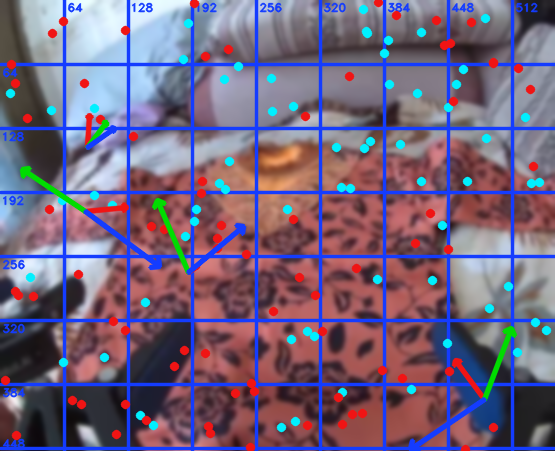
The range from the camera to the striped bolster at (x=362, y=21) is 0.453 m.
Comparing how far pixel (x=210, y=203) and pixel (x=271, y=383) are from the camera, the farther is pixel (x=210, y=203).
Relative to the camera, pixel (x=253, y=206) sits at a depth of 0.441 m.
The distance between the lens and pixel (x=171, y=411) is 0.207 m.
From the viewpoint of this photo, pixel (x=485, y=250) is 0.293 m away.
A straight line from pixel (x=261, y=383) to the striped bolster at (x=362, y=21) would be 0.630 m long.
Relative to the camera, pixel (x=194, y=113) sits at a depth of 0.715 m.
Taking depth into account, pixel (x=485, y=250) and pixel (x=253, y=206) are 0.342 m apart.
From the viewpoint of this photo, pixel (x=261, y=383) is 0.230 m away.
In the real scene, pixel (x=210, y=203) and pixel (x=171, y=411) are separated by 0.334 m, point to point.
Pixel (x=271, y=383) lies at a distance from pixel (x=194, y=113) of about 0.698 m.
